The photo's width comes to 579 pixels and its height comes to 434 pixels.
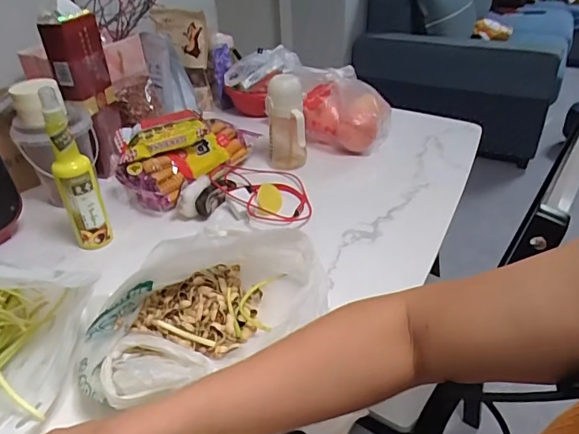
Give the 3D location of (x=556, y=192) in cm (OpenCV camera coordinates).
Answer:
(29.4, -2.7, 50.0)

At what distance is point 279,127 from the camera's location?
894 millimetres

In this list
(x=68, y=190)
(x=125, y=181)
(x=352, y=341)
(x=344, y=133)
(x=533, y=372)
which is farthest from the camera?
(x=344, y=133)

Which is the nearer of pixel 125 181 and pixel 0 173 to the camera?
pixel 0 173

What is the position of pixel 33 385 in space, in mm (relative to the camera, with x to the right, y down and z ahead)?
(-267, 176, 474)

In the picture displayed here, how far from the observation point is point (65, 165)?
2.066 feet

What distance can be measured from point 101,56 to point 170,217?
1.171 ft

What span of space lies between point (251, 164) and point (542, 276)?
662mm

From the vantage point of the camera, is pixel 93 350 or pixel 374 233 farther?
pixel 374 233

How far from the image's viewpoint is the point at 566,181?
0.51 meters

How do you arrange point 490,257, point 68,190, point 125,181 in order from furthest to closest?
point 490,257
point 125,181
point 68,190

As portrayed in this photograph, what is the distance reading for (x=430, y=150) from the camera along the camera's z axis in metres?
0.92

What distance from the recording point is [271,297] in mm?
584

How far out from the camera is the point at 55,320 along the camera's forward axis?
522 millimetres

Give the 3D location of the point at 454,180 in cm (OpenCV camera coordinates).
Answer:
(29.6, -6.6, 81.5)

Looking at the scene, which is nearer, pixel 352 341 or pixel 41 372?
pixel 352 341

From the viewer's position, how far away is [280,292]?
58.8cm

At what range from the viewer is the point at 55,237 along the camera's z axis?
0.74 meters

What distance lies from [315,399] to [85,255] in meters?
0.51

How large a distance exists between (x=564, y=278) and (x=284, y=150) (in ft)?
2.41

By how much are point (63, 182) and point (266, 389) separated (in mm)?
460

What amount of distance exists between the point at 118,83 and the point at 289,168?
39.4 cm

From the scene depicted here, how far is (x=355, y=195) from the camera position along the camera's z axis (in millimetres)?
903
